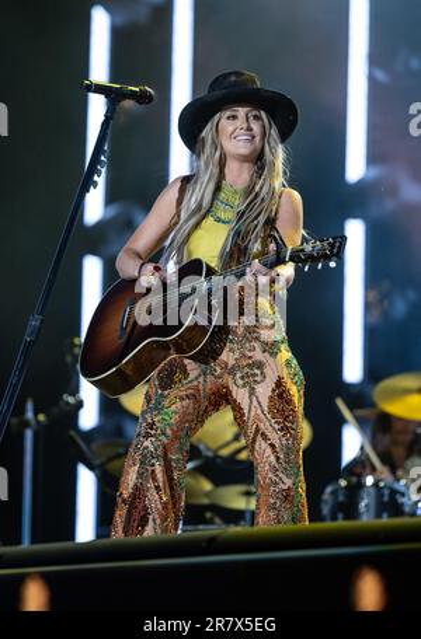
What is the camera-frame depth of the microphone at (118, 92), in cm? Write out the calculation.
Edges: (83, 88), (154, 95)
True size parallel to the image plane ≈ 24.5 cm
Apparent size = √((154 - 83)² + (95 - 88)²) = 71 px
Focal length ≈ 2570 px
Depth = focal length · true size / apparent size = 2570 · 24.5 / 71 = 886.8 cm
